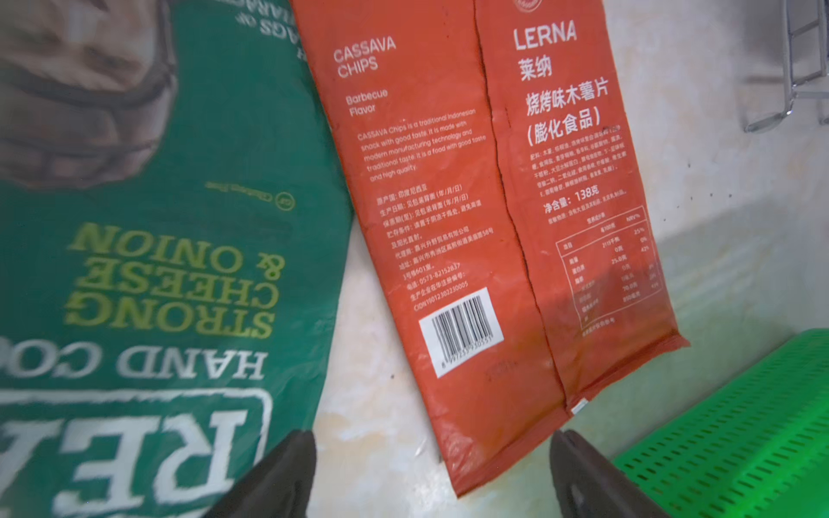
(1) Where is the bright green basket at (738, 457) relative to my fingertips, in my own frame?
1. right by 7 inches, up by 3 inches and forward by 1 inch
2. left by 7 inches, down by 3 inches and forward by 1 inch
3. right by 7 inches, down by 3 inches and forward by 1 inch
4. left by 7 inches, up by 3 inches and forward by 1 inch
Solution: 3
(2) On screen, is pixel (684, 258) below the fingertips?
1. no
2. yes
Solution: 1
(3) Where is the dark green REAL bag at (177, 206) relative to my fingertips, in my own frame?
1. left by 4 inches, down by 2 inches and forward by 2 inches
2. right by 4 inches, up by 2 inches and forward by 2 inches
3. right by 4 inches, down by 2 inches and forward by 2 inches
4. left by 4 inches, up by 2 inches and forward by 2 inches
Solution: 4
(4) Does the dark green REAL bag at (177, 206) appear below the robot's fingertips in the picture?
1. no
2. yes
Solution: 1
